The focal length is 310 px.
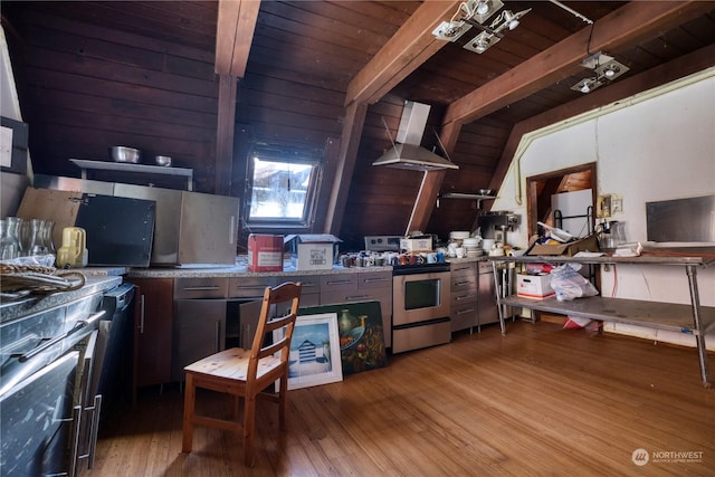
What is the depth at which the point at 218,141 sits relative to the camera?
8.86 feet

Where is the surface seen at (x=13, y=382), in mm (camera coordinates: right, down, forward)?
(-790, 331, 719)

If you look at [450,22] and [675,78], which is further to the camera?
[675,78]

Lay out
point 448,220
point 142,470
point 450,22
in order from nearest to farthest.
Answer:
point 142,470, point 450,22, point 448,220

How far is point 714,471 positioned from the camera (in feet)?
4.68

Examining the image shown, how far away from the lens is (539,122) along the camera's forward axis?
12.9 ft

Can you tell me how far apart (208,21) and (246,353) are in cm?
224

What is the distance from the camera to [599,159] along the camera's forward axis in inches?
138

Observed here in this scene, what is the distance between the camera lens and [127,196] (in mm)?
2346

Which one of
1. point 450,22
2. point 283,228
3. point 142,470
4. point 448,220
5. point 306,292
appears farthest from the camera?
point 448,220

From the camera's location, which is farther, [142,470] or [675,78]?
[675,78]

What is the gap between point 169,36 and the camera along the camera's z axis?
7.45 ft

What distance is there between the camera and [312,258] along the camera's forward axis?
8.86ft

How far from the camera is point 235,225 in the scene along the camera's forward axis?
2.71 metres

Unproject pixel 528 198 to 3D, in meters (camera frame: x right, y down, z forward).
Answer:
(2.28, -0.54, 4.16)

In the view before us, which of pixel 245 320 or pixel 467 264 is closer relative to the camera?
pixel 245 320

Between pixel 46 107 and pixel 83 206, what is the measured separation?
31.5 inches

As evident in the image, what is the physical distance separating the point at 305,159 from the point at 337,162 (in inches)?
13.3

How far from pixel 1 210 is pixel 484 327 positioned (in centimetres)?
439

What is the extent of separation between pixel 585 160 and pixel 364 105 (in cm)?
269

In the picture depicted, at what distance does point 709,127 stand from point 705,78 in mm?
430

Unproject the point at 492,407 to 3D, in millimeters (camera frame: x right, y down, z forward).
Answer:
(879, 1101, 2041)

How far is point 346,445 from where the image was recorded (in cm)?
168
